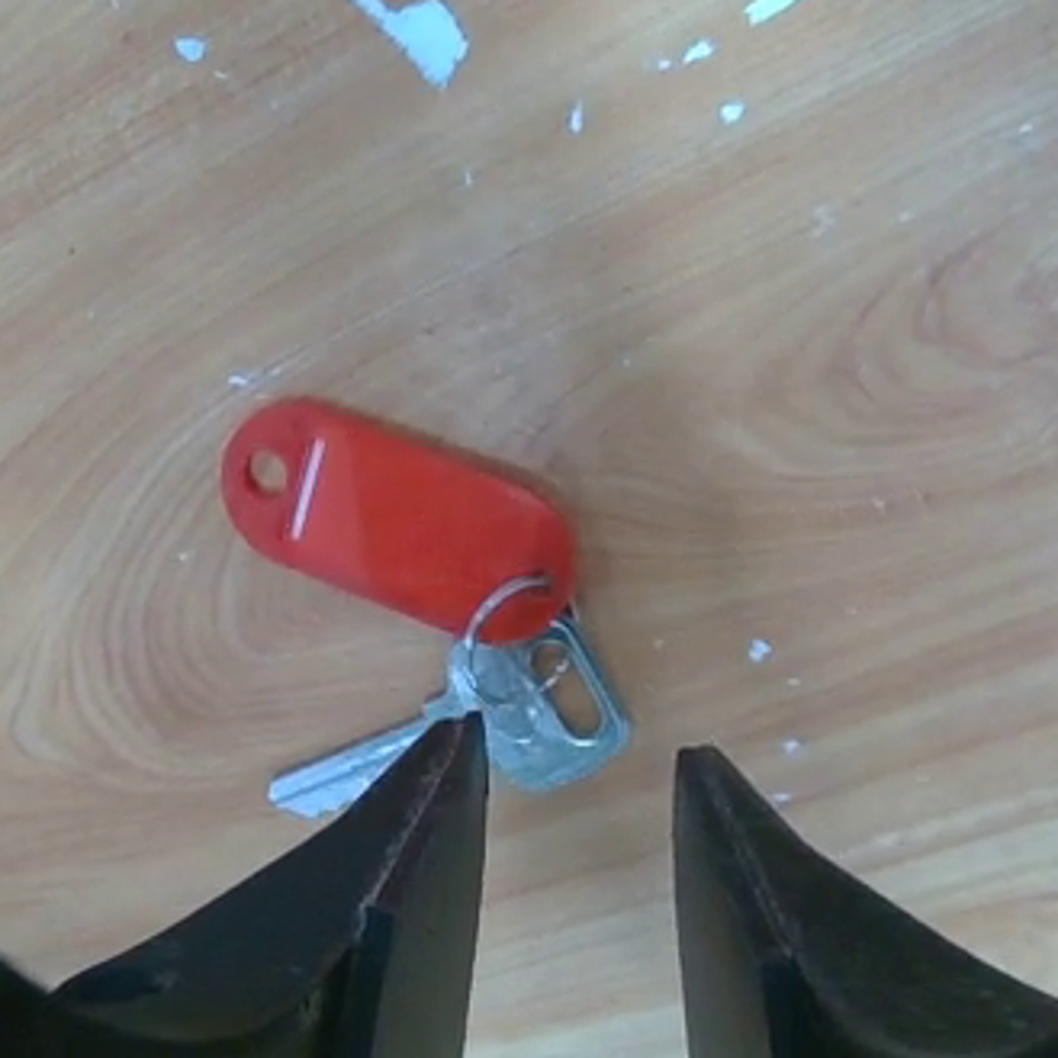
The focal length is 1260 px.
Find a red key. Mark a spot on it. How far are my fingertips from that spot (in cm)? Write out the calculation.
Where the fingertips would meet: pixel (570, 769), depth ≈ 14.9 cm
Red key: pixel (410, 522), depth ≈ 16.2 cm
Forward = object depth - fingertip depth = 16.2 - 14.9 = 1.3 cm
Right of the fingertips ≈ -2.1 cm
Down from the fingertips ≈ -3.0 cm
Distance = sqrt(forward^2 + right^2 + down^2) = sqrt(1.3^2 + (-2.1)^2 + (-3.0)^2) = 3.9 cm
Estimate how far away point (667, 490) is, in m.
0.161
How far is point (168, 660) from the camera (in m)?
0.178
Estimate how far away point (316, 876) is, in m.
0.098
